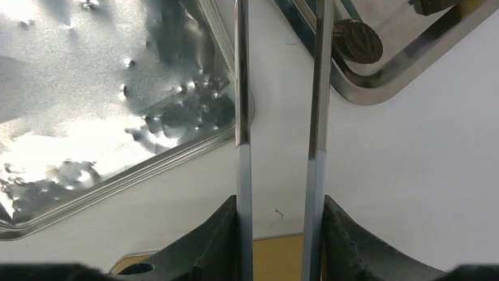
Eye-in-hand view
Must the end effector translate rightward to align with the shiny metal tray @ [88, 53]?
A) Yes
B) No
B)
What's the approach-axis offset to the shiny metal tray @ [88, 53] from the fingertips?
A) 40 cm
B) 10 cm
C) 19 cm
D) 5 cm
B)
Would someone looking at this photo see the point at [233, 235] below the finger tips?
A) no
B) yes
B)
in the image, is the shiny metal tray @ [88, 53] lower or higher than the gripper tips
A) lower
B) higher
B)
